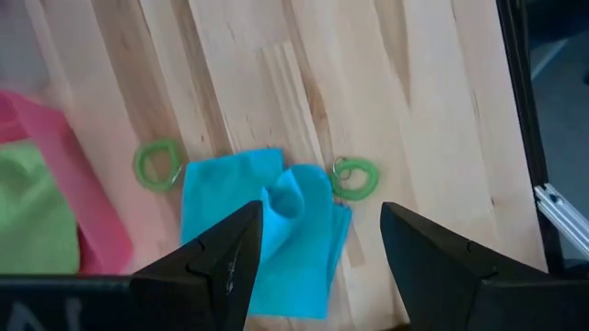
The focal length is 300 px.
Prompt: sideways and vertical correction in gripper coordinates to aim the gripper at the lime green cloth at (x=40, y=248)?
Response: 10 inches to the left and 4 inches down

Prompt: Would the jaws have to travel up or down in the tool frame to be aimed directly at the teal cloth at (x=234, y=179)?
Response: Down

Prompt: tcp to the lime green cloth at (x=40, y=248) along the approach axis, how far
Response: 5 inches

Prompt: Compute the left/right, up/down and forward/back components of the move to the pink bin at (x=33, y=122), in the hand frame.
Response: 9 inches to the left, 0 inches up and 5 inches forward

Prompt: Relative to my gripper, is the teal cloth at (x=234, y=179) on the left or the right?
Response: Left

